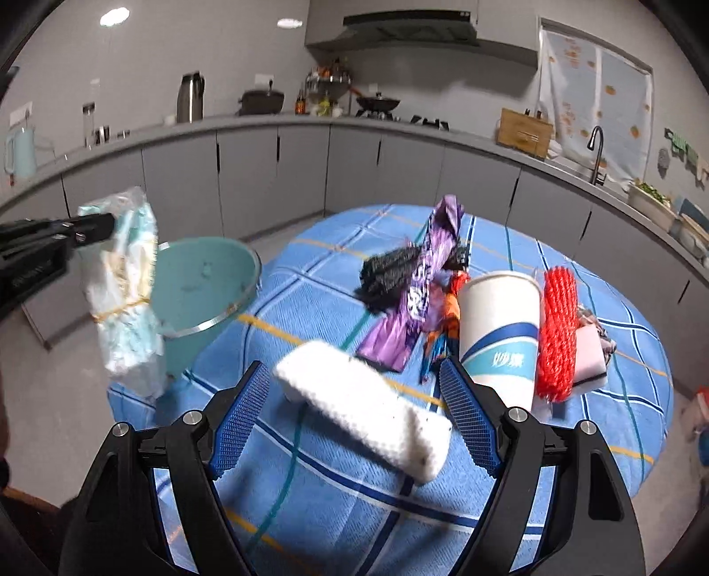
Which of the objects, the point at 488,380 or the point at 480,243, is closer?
the point at 488,380

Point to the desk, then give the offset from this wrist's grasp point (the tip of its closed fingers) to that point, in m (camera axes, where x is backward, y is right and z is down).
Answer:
(310,478), offset (-0.009, -0.026, 0.079)

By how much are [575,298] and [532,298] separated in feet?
0.15

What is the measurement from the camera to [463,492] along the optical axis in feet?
0.38

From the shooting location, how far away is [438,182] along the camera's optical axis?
1.38 meters

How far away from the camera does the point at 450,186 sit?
1348 millimetres

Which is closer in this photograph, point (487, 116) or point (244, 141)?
point (244, 141)

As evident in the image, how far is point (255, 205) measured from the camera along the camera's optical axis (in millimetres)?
1465

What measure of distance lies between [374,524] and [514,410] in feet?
0.35

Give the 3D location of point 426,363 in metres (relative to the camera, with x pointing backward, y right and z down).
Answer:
(-0.196, 0.057, 0.055)

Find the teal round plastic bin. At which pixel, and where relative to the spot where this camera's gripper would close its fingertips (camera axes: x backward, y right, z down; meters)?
(208, 284), offset (-0.280, -0.236, -0.047)

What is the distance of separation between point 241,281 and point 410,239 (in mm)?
262

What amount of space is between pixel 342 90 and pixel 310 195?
1.11 meters

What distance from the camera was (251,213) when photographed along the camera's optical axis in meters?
1.46

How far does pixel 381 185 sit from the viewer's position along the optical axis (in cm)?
160.4

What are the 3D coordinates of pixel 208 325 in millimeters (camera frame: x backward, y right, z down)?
(-233, -134, 33)

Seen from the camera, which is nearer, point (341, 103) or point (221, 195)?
point (221, 195)

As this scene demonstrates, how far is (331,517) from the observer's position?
0.386 ft

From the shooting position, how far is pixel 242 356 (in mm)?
212
